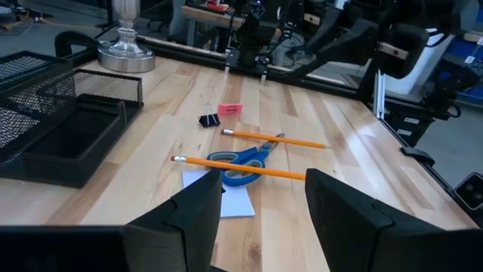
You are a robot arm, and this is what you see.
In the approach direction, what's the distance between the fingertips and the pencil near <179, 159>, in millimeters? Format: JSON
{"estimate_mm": 193}
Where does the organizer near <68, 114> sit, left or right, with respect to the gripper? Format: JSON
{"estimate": "left"}
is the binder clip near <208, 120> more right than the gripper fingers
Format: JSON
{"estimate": false}
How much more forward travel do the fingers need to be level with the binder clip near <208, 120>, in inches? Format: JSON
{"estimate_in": 12.3}
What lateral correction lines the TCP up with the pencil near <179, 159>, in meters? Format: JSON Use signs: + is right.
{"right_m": -0.093}
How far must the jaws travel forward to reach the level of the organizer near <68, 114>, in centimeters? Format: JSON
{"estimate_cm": 19.8}
